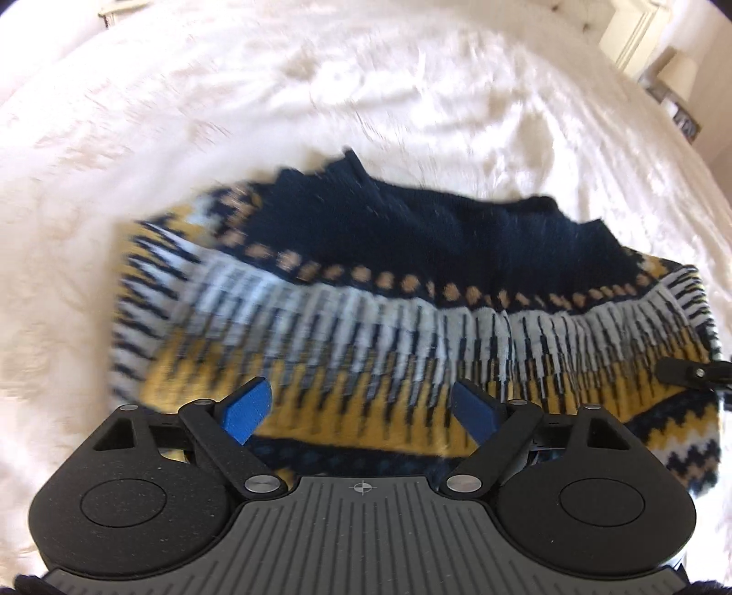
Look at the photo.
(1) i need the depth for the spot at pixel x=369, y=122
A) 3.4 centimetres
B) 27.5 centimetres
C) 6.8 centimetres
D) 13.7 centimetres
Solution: B)
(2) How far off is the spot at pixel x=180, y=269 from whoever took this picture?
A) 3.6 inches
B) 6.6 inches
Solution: B)
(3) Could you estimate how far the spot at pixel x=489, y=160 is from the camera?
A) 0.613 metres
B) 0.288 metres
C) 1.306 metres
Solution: B)
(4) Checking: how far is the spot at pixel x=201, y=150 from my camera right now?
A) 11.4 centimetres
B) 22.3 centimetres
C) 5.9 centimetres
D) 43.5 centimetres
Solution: B)
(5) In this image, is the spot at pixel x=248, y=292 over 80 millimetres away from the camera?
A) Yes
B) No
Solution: A)
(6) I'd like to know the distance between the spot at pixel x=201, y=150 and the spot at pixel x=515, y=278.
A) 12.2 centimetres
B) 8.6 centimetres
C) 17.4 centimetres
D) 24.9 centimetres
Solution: D)
